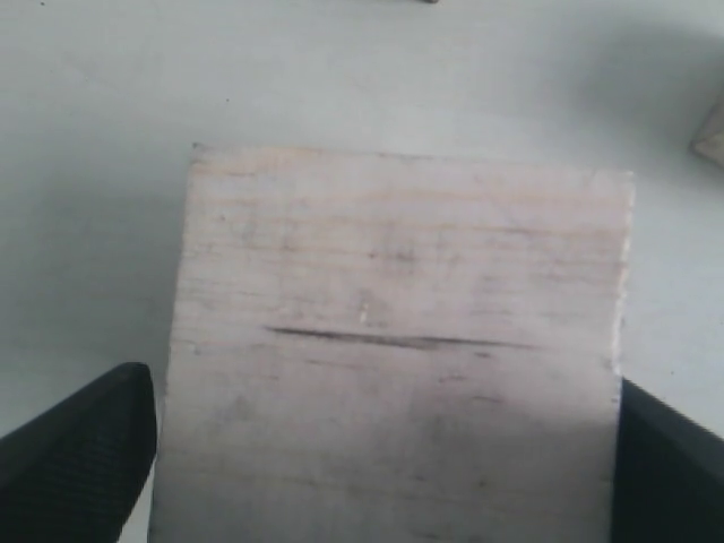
Q: Of the spot at pixel [206, 98] and the thin dark slit near [396, 339], which one is farther from the camera?
A: spot at pixel [206, 98]
Q: How much distance separates the camera from the spot at pixel [621, 287]? Report lengths in inches. Digits only.
A: 3.7
Q: How far from the camera would you say the spot at pixel [353, 199] is? Report lengths in inches. Digits only.
A: 4.0
Q: what depth is the spot at pixel [574, 420] at
Report lengths in inches. Digits only.
A: 3.7
Q: What's the z-distance of the spot at pixel [598, 234] from the camera? Report lengths in inches. Digits only.
A: 3.8
